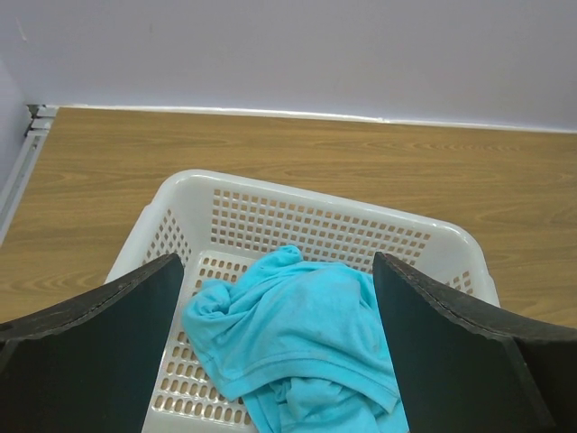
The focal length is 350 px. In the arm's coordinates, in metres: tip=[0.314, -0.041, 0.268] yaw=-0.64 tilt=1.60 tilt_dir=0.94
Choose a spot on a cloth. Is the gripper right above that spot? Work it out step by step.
Cloth: pixel (289, 340)
Where the gripper would land: (246, 405)
Gap right in the picture: about 0.032 m
Gap up in the picture: about 0.041 m
Picture right, in the arm's axes = (cos(yaw), sin(yaw)) = (cos(-0.64), sin(-0.64)) = (0.802, -0.597)
Picture up, in the arm's axes = (-sin(yaw), cos(yaw)) = (0.597, 0.802)
Move = gap right * picture right + gap up * picture up = 0.032 * (0.802, -0.597) + 0.041 * (0.597, 0.802) = (0.050, 0.014) m
Target = tip + move = (0.314, -0.041) + (0.050, 0.014) = (0.364, -0.027) m
Distance to move = sqrt(0.050^2 + 0.014^2) = 0.052 m
Lined up (within 0.02 m)? 0.052 >= 0.02, so no
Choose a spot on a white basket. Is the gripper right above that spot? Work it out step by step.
White basket: pixel (219, 220)
Where the gripper would land: (246, 405)
Gap right in the picture: about -0.049 m
Gap up in the picture: about 0.183 m
Picture right, in the arm's axes = (cos(yaw), sin(yaw)) = (cos(-0.64), sin(-0.64)) = (0.802, -0.597)
Picture up, in the arm's axes = (-sin(yaw), cos(yaw)) = (0.597, 0.802)
Move = gap right * picture right + gap up * picture up = -0.049 * (0.802, -0.597) + 0.183 * (0.597, 0.802) = (0.070, 0.176) m
Target = tip + move = (0.314, -0.041) + (0.070, 0.176) = (0.384, 0.135) m
Distance to move = sqrt(0.070^2 + 0.176^2) = 0.189 m
Lined up (within 0.02 m)? 0.189 >= 0.02, so no
